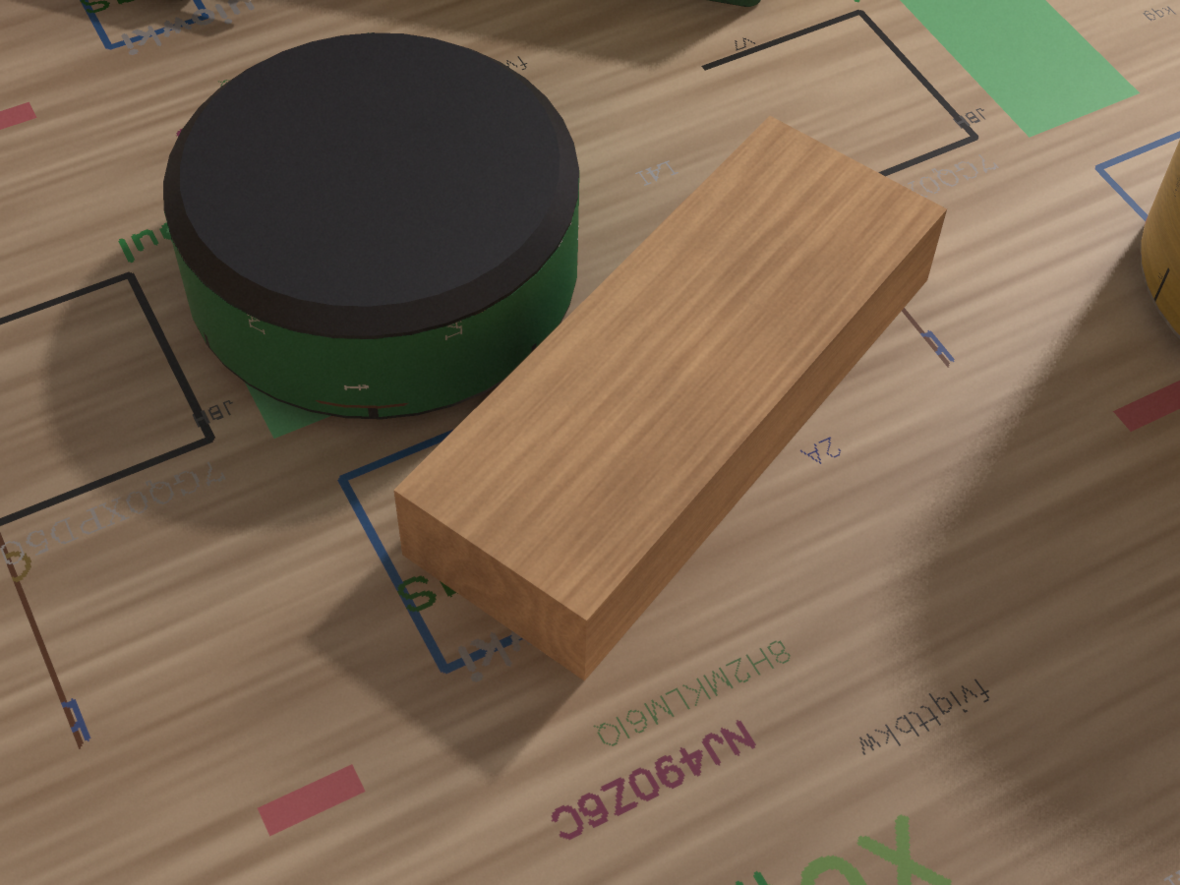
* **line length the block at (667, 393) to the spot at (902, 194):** 0.074 metres.
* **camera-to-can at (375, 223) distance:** 0.337 metres.
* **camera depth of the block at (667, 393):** 0.329 metres.
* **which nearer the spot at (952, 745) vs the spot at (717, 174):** The spot at (952, 745).
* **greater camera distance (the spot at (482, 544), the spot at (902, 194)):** The spot at (902, 194).
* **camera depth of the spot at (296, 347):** 0.331 metres.
